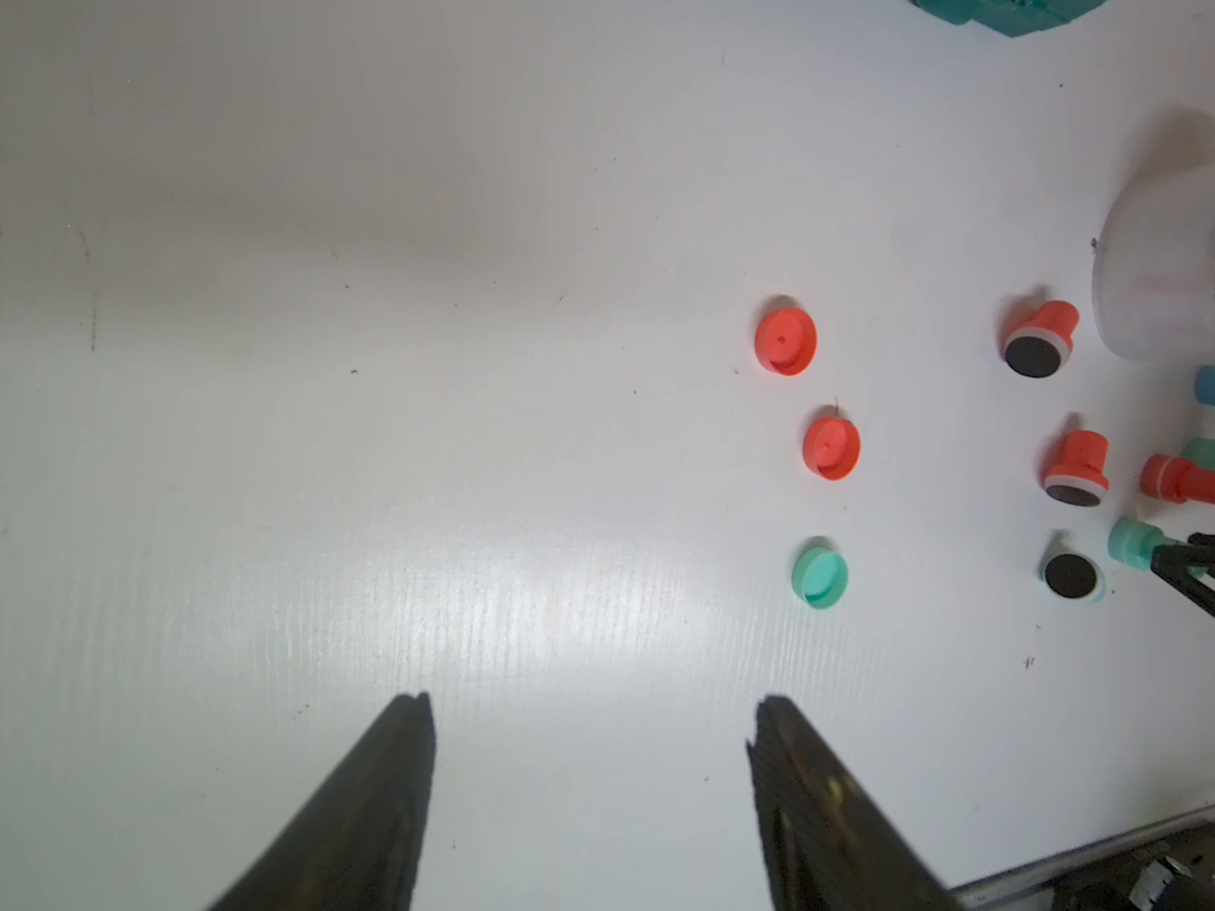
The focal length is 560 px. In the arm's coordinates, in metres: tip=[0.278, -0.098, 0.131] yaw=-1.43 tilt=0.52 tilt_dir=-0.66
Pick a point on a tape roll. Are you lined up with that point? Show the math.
Tape roll: pixel (1206, 245)
Going straight down, the gripper lands at: (471, 519)
Error right in the image ≈ 0.337 m
Error up in the image ≈ 0.101 m
Image right, in the arm's axes = (cos(yaw), sin(yaw)) = (cos(-1.43), sin(-1.43)) = (0.140, -0.990)
Image up, in the arm's axes = (-sin(yaw), cos(yaw)) = (0.990, 0.140)
Move = error right * image right + error up * image up = 0.337 * (0.140, -0.990) + 0.101 * (0.990, 0.140) = (0.147, -0.319) m
New position = tip + move = (0.278, -0.098) + (0.147, -0.319) = (0.425, -0.417) m
Distance to move = sqrt(0.147^2 + (-0.319)^2) = 0.351 m
Lined up (within 0.02 m)? 0.351 >= 0.02, so no
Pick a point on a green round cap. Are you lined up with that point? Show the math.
Green round cap: pixel (822, 568)
Going straight down, the gripper lands at: (471, 519)
Error right in the image ≈ 0.161 m
Error up in the image ≈ -0.040 m
Image right, in the arm's axes = (cos(yaw), sin(yaw)) = (cos(-1.43), sin(-1.43)) = (0.140, -0.990)
Image up, in the arm's axes = (-sin(yaw), cos(yaw)) = (0.990, 0.140)
Move = error right * image right + error up * image up = 0.161 * (0.140, -0.990) + (-0.040) * (0.990, 0.140) = (-0.017, -0.165) m
New position = tip + move = (0.278, -0.098) + (-0.017, -0.165) = (0.261, -0.263) m
Distance to move = sqrt((-0.017)^2 + (-0.165)^2) = 0.166 m
Lined up (within 0.02 m)? 0.166 >= 0.02, so no
